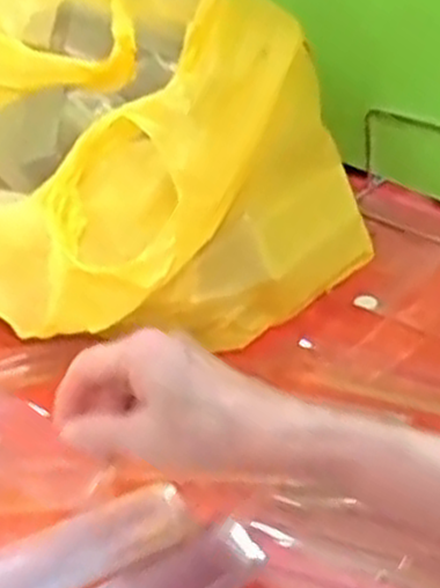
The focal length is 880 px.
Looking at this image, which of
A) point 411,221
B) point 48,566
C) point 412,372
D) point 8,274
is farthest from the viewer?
point 411,221

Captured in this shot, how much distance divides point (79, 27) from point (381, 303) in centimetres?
37.6

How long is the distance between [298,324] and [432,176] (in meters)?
0.220

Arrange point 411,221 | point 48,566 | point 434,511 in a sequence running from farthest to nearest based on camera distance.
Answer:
point 411,221, point 48,566, point 434,511

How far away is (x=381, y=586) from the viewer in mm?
485

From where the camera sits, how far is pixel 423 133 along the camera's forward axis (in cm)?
78.6

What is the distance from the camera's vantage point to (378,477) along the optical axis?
42.2 centimetres

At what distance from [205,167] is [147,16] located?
22.3 centimetres

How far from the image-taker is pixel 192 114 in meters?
0.600

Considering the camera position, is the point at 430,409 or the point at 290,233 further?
the point at 290,233

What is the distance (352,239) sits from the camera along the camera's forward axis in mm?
757

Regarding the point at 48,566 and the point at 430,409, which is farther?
the point at 430,409

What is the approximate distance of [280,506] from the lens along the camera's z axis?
1.741 ft

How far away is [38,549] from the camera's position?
0.512 metres

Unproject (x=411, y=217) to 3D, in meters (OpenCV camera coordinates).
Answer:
(0.186, -0.074, 0.854)

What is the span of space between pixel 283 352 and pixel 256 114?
0.578ft

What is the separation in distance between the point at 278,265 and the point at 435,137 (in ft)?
0.705

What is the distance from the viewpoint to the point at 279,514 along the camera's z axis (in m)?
0.529

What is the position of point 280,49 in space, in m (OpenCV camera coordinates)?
(0.050, -0.193, 0.726)

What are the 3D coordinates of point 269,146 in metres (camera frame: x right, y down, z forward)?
(0.038, -0.110, 0.677)

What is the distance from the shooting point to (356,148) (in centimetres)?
90.2

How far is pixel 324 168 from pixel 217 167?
6.48 inches
